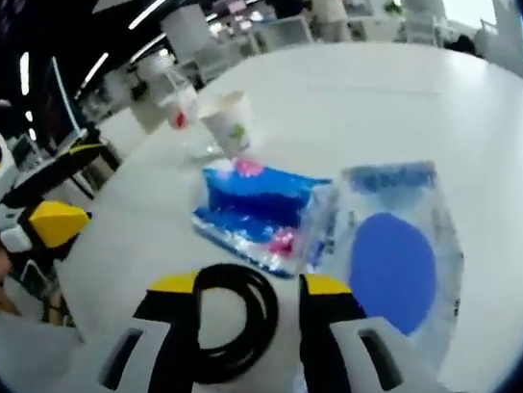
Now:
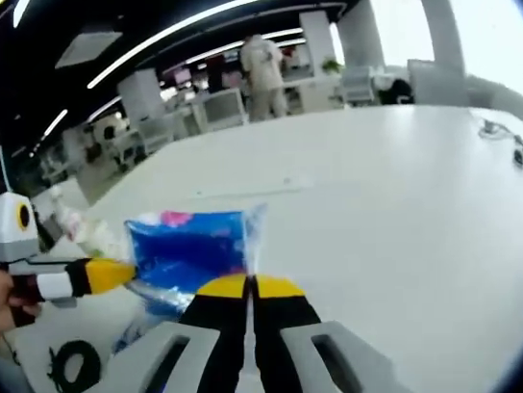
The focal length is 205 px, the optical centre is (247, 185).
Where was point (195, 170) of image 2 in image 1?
[308, 71]
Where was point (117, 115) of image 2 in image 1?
[162, 52]
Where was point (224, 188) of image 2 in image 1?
[361, 83]
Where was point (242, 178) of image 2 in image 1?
[375, 78]
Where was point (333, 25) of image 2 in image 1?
out of view
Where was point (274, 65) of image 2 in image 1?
out of view
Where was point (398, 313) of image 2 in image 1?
out of view
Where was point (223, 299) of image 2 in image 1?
on the gripper
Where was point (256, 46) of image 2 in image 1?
out of view
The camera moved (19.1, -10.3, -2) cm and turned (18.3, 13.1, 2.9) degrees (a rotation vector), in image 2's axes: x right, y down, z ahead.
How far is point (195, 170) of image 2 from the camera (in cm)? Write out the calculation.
Same point in image 1: (308, 71)
Lens distortion: too large to triangulate
Estimated depth ≈ 61.0 cm
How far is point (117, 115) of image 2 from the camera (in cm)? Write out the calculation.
Same point in image 1: (162, 52)
Lens distortion: too large to triangulate
Estimated depth ≈ 461.4 cm
